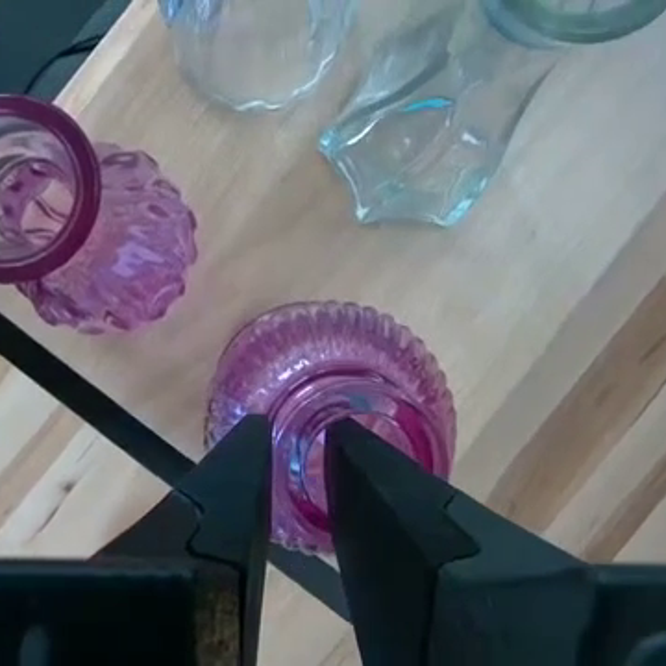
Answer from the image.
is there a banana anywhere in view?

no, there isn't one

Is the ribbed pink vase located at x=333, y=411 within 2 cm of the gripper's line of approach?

Yes

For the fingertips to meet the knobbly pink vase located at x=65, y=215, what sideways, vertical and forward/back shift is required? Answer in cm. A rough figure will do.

left by 5, then up by 4, then forward by 2

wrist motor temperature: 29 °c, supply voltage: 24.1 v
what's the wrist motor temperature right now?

29 °c

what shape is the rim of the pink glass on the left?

it's round, like a ring.

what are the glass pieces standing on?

a light wooden surface

